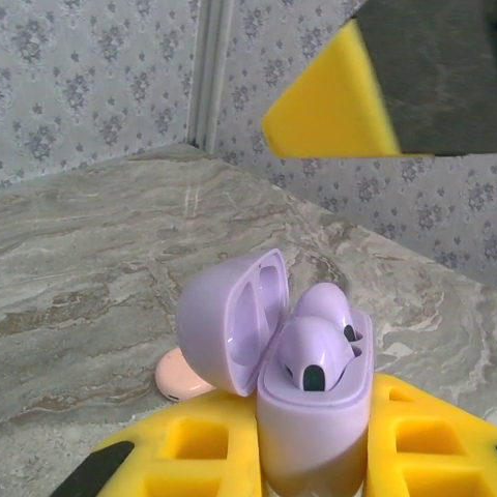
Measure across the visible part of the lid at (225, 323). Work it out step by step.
Real span ≈ 2.7 cm
Edge pixels: (202, 377), (257, 253)
Span in pixels = √((257 - 202)² + (377 - 253)²) = 136 px
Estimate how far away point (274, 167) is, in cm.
78.9
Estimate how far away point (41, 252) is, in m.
0.426
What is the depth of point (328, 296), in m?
0.082
